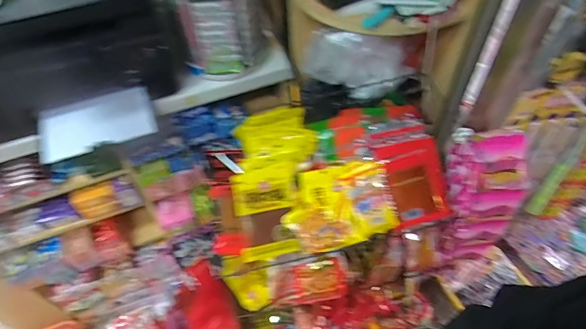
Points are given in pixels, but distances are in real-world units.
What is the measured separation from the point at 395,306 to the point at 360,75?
1.914 feet

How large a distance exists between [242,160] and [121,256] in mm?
658

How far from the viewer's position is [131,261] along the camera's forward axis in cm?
127.8

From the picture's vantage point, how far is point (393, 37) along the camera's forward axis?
0.760 meters

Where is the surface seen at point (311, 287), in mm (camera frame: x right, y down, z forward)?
(42, 280, 898)

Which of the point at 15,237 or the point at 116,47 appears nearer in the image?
the point at 116,47

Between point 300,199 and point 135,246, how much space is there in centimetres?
76.4

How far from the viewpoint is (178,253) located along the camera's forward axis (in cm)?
131.6

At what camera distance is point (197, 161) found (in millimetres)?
1067

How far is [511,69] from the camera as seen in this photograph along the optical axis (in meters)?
0.756

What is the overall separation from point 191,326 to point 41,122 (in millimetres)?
515

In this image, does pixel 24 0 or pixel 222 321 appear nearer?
pixel 24 0

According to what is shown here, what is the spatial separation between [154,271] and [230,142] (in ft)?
1.809

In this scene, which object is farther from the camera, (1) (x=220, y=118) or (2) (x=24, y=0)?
(1) (x=220, y=118)

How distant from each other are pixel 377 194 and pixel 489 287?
945mm

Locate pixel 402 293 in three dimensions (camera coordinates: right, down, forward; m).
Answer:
(0.293, 0.346, 1.055)

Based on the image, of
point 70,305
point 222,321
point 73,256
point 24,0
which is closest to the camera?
point 24,0

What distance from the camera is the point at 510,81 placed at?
2.551ft

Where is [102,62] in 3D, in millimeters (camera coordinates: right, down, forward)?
(-352, -188, 731)

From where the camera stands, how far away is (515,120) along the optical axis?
850 mm

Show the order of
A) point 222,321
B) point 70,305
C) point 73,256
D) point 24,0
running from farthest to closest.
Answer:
point 70,305
point 73,256
point 222,321
point 24,0

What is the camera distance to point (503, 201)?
75.1 cm

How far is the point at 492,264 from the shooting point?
1516mm
